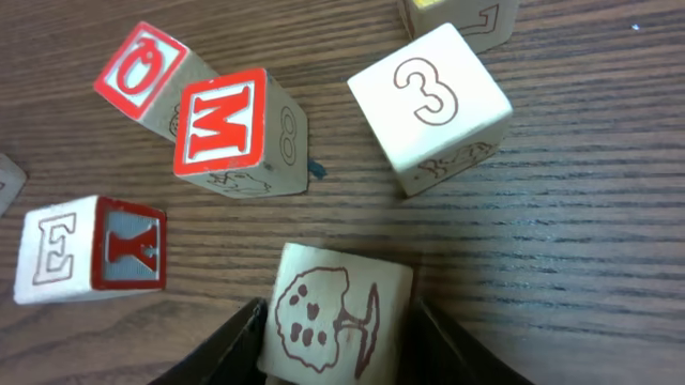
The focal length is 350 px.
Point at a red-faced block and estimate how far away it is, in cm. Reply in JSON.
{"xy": [153, 67], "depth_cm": 11.3}
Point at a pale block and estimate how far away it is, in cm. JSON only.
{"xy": [338, 305], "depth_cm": 8.2}
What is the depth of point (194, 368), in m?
0.059
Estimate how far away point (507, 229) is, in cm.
9.8
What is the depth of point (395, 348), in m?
0.083
